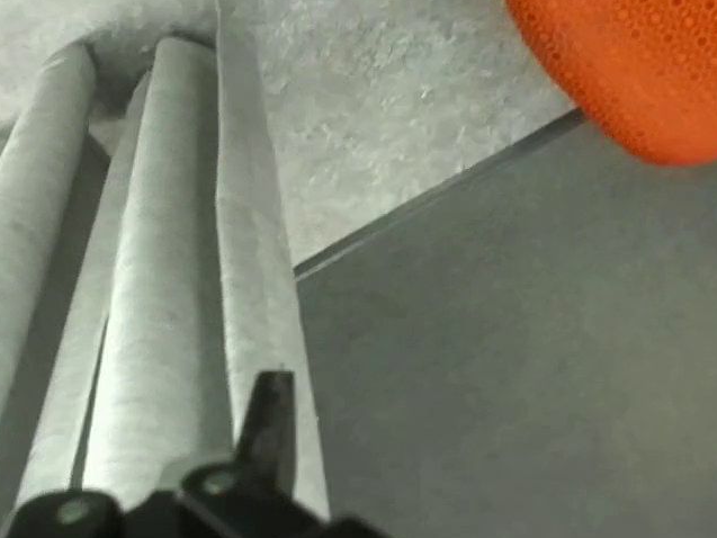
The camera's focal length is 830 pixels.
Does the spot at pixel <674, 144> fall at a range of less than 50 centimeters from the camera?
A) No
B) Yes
A)
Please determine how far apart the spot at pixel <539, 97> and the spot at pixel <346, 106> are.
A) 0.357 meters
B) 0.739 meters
A)
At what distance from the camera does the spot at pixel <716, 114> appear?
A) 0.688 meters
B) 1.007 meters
B)
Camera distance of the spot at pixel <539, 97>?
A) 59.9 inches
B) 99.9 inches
A)
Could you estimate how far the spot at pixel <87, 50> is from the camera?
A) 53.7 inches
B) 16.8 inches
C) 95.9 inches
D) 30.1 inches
A)
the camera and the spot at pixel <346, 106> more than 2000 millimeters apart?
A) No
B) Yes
A)
